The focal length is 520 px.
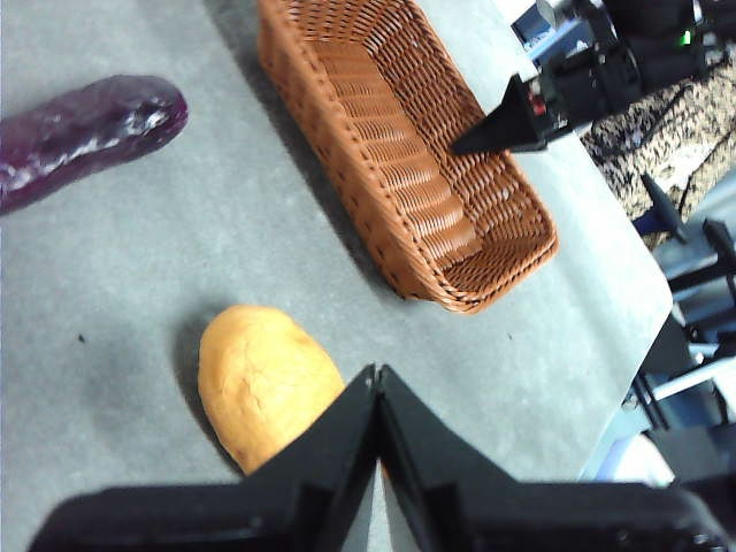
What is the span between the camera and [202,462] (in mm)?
248

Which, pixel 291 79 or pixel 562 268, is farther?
pixel 562 268

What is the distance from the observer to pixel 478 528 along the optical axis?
5.2 cm

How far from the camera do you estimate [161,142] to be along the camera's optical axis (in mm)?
290

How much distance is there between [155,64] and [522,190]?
293 mm

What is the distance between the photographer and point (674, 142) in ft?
5.65

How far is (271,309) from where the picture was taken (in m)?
0.26

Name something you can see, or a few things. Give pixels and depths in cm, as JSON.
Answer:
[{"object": "potato", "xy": [266, 381], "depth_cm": 22.8}, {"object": "eggplant", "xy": [86, 138], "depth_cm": 24.9}, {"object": "basket", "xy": [403, 151], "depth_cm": 46.6}]

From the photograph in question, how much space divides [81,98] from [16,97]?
4.7cm

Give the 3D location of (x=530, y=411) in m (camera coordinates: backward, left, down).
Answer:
(-0.436, -0.128, 0.112)

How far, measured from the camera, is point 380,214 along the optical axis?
339 millimetres

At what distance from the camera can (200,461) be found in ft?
0.81

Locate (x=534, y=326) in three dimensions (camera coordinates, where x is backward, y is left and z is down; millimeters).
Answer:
(-503, -151, 47)

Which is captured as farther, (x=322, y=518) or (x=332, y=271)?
(x=332, y=271)

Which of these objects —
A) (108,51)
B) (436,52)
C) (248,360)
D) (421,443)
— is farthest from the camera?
(436,52)

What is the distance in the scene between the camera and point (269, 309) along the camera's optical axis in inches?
10.28

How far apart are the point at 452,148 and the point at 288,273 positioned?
8.45 inches

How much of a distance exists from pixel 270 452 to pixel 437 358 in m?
0.19
